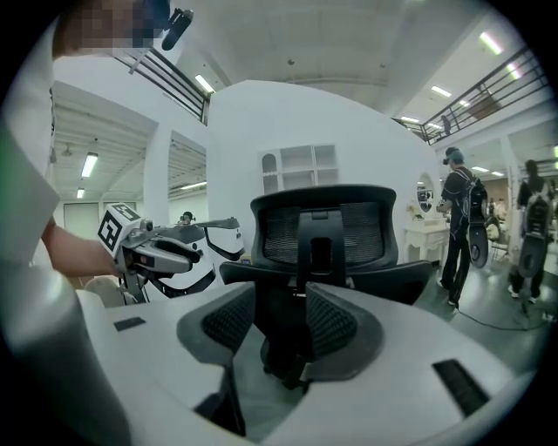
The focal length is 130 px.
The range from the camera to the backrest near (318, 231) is 0.173 metres.
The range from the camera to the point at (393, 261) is 0.208 metres.
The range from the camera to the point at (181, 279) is 0.705 metres.
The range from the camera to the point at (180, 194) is 4.573 metres.
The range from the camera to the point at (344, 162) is 1.521 metres.
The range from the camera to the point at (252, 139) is 1.765 metres.
